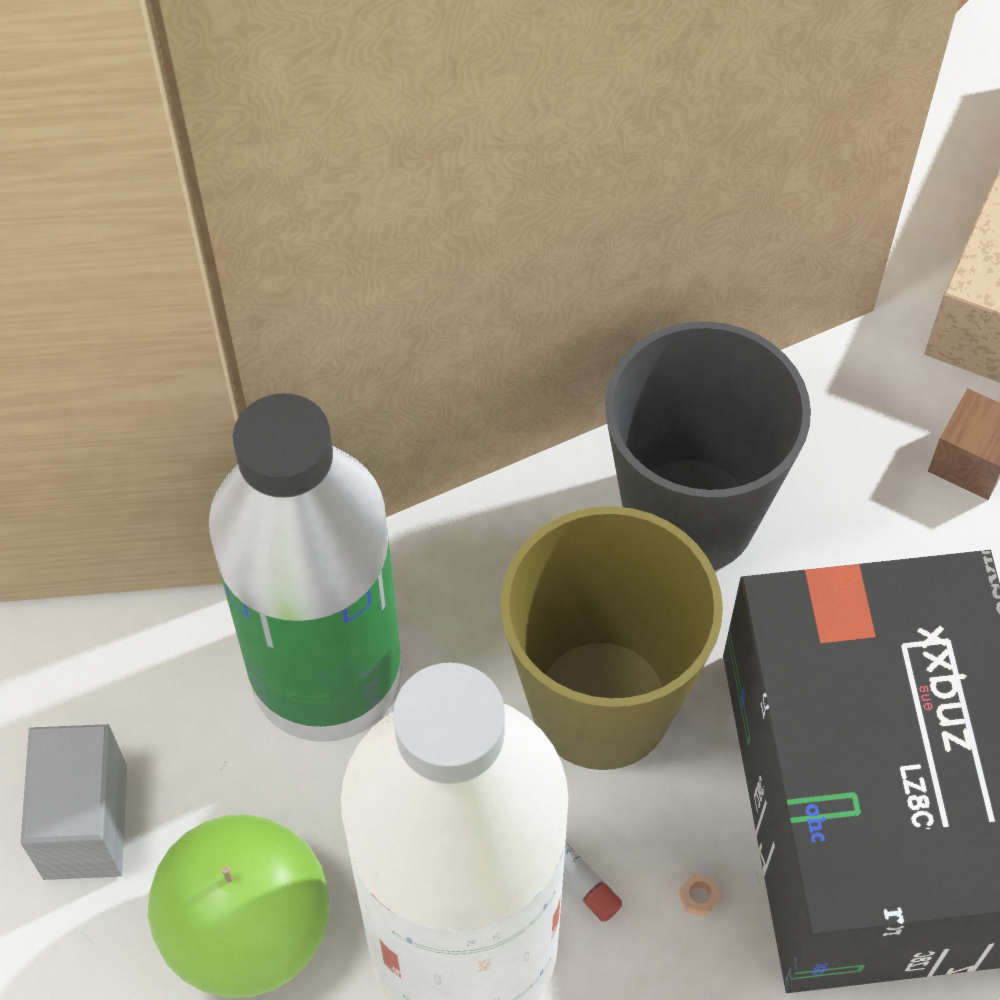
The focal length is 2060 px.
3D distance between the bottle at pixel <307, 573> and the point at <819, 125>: 0.243 meters
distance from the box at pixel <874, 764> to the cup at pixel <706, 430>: 0.171 meters
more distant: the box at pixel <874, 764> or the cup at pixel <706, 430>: The cup
